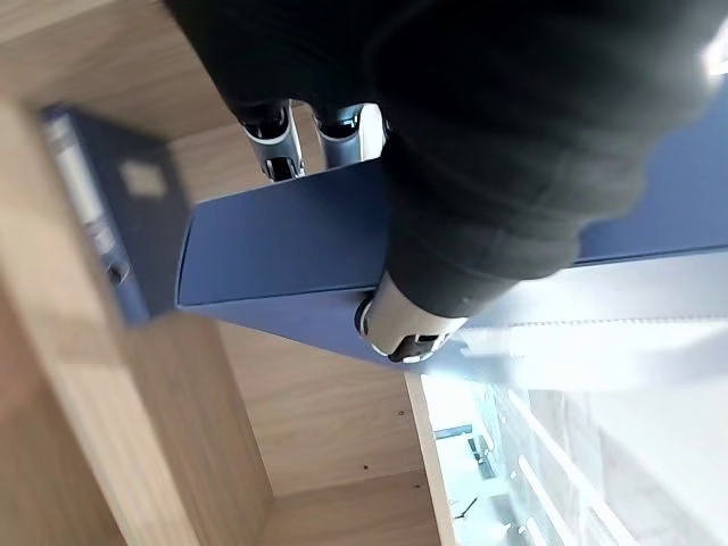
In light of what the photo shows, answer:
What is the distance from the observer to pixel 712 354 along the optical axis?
0.579 feet

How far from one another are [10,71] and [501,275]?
54.4 cm

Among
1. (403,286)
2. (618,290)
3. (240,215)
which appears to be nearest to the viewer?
(403,286)

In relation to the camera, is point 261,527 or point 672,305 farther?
point 261,527

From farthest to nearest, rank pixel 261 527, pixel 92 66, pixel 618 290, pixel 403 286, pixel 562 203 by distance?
pixel 261 527 > pixel 92 66 > pixel 618 290 > pixel 403 286 > pixel 562 203

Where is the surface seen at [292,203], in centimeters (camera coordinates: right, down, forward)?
(-3.3, -3.7, 14.5)

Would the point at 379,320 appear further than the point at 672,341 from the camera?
No

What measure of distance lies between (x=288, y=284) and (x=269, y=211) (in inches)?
1.41

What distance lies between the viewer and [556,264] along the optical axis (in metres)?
0.077

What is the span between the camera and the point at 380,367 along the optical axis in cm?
72.9

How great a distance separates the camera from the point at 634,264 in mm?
108

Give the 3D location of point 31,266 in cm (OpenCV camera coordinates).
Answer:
(-37.4, -2.8, 38.8)

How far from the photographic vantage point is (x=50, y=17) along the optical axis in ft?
1.019

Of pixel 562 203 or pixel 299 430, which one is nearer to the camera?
pixel 562 203

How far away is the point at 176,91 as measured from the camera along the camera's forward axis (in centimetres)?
48.4

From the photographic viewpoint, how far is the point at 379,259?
12.4cm

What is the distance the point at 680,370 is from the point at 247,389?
70.7cm

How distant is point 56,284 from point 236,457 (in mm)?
428

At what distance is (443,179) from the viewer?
0.067 meters

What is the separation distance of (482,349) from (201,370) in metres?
0.578

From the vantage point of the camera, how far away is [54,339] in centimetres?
39.2

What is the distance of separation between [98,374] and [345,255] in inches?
17.98

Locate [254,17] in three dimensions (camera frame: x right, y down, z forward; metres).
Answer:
(-0.022, -0.051, 0.067)
